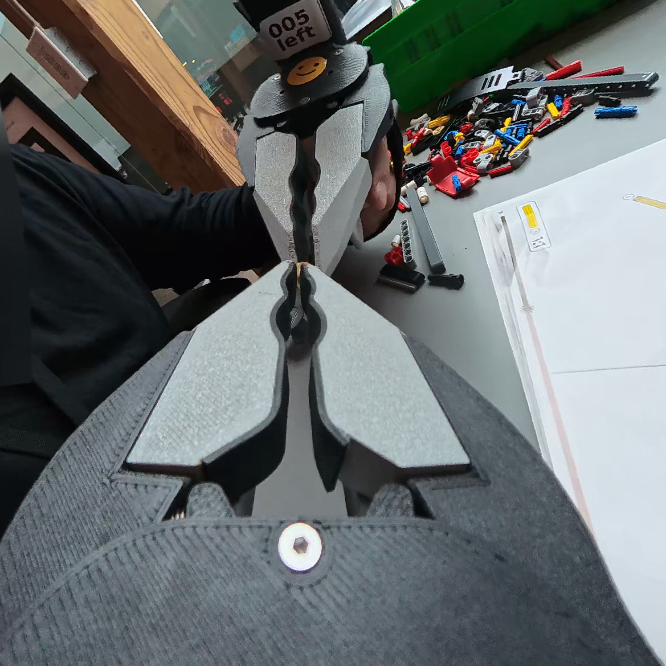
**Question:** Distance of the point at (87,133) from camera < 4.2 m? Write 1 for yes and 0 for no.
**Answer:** 1

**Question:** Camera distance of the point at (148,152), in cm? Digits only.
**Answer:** 84.7

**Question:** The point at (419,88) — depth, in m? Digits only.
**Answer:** 0.419

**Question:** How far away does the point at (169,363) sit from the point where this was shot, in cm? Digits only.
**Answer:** 8.3

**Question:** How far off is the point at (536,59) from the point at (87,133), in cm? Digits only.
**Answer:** 333.6

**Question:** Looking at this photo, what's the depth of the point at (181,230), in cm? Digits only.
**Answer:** 41.1

